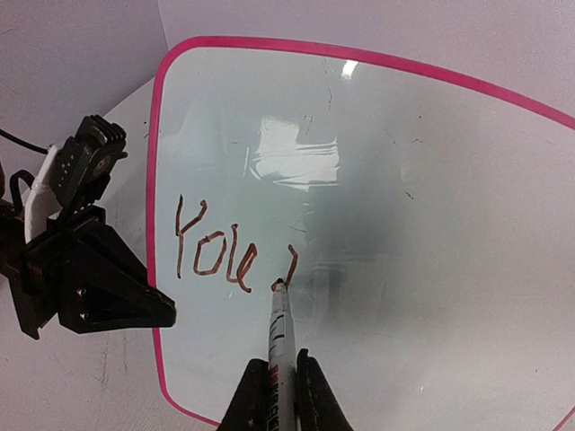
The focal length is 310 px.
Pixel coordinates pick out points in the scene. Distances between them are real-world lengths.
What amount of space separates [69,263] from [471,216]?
0.22 metres

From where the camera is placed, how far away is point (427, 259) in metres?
0.14

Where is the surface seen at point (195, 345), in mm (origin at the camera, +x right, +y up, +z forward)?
(-58, -87, 192)

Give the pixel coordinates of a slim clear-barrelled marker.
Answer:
(280,324)

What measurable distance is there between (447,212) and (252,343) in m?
0.13

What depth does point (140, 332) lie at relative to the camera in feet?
0.97

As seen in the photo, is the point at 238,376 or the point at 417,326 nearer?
the point at 417,326

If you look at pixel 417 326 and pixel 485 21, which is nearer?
pixel 417 326

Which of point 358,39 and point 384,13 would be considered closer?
point 384,13

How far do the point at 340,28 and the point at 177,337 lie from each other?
1.604ft

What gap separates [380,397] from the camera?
17.2cm

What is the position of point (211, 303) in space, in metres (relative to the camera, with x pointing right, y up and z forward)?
(-0.041, -0.052, 0.176)

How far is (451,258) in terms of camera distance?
135 millimetres

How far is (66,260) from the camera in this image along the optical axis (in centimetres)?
15.8

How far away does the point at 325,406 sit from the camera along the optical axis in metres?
0.07

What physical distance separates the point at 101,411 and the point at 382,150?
342 millimetres

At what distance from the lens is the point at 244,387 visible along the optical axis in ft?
0.25

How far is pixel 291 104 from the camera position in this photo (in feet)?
0.43
